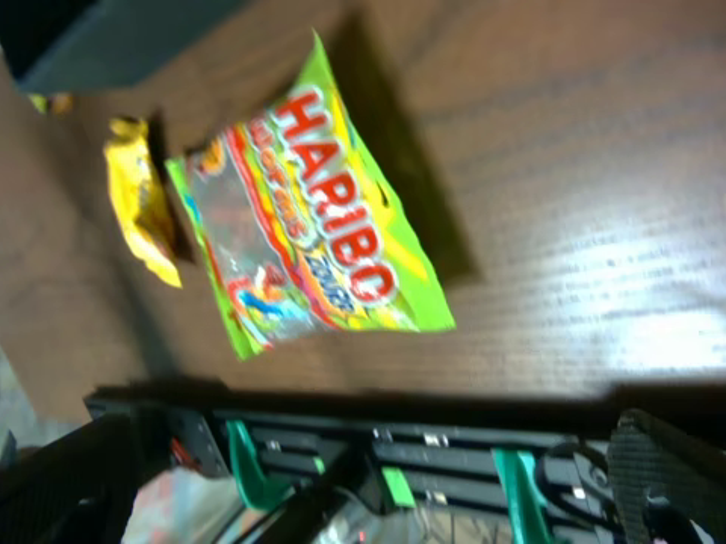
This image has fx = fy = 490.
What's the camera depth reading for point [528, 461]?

The camera is 23.1 centimeters from point [528, 461].

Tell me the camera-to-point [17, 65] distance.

Depth: 28.7 centimeters.

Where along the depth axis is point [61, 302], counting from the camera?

It's 59.1 centimeters away.

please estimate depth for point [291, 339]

It's about 34.8 centimeters away.

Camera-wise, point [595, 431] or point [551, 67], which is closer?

That would be point [551, 67].

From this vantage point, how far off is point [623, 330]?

I'd say 20.7 centimeters.

